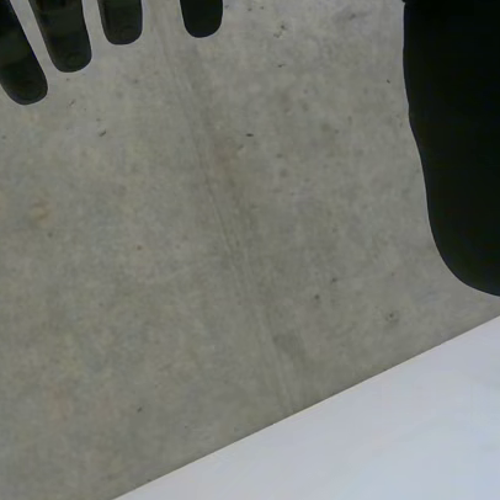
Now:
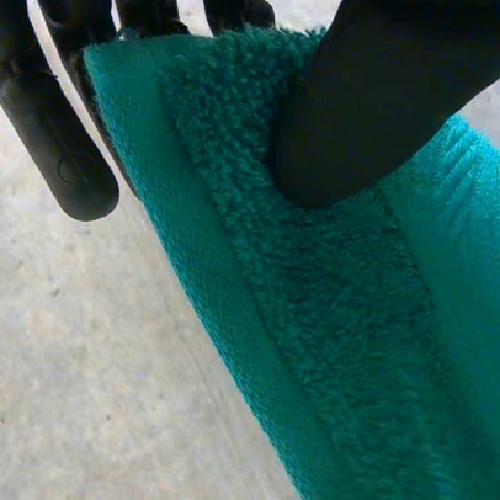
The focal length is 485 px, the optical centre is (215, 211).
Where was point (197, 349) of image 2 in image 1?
[222, 203]
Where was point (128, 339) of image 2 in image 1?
[163, 185]
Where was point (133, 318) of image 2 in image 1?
[169, 167]
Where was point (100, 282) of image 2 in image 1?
[143, 130]
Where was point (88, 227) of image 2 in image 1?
[136, 76]
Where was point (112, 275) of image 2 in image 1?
[155, 125]
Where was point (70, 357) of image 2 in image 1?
[111, 192]
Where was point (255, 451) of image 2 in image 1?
[259, 295]
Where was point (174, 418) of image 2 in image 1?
[194, 257]
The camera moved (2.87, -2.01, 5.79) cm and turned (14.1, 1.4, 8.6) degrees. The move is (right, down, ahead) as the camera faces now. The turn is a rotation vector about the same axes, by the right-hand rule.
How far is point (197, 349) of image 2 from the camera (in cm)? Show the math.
Match in image 1: (222, 203)
Lens distortion: small
Corrected for the turn = (222, 203) rotated by (-14.1, -1.4, -8.6) degrees = (218, 324)
Disparity in y = 324 − 349 = -25 px
Pixels from centre = 324 − 211 = 113 px
Depth = (focal length × move down − pixels from centre × move ahead) / disparity = (485 × (-2.01) − 113 × 5.79) / (-25) = (-974.85 − 654.27) / (-25) = -1629.12 / (-25) = 65.2 cm
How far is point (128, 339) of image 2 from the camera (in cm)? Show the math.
Match in image 1: (163, 185)
Lens distortion: small
Corrected for the turn = (163, 185) rotated by (-14.1, -1.4, -8.6) degrees = (156, 314)
Disparity in x = 156 − 128 = 28 px
Pixels from centre = 156 − 215 = -59 px
Depth = (focal length × move right − pixels from centre × move ahead) / disparity = (485 × 2.87 − (-59) × 5.79) / 28 = (1391.95 − (-341.61)) / 28 = 1733.56 / 28 = 61.9 cm
